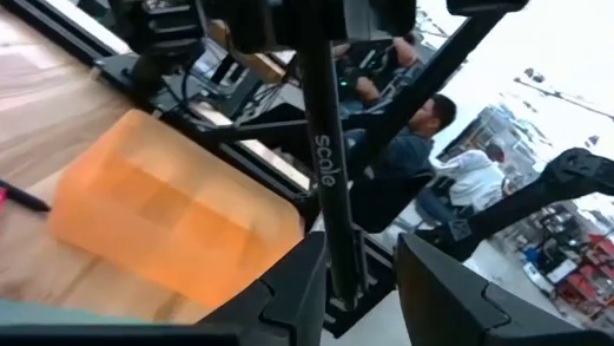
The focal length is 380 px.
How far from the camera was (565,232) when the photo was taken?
4.977 meters

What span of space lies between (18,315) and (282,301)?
0.804ft

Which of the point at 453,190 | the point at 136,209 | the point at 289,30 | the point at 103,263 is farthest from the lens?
the point at 453,190

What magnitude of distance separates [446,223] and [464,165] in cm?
312.8

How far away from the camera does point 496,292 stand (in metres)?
0.068

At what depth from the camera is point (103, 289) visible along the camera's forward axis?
34.7 centimetres

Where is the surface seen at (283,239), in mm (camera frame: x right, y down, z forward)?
(-32, 93, 538)

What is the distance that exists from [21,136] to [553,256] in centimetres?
606.9

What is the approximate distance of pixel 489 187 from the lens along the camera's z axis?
3.471m

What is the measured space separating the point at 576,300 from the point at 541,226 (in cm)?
107.8

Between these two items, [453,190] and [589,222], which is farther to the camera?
[589,222]

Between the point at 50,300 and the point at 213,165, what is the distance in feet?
0.866

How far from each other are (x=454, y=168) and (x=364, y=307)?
124.23 inches

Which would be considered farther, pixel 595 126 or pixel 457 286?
pixel 595 126

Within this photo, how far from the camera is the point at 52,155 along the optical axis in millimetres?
436

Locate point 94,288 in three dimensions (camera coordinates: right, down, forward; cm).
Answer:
(-18.6, 10.2, 34.4)

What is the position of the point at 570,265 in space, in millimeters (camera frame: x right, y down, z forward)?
(3606, 1255, 4902)

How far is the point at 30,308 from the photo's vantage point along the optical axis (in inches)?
9.27

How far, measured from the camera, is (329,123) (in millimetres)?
141

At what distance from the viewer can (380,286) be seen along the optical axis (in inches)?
30.18

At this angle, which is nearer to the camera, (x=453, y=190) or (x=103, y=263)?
(x=103, y=263)

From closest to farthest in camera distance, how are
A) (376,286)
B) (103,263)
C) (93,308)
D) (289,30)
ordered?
(289,30) → (93,308) → (103,263) → (376,286)

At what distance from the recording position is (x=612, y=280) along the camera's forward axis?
14.920ft
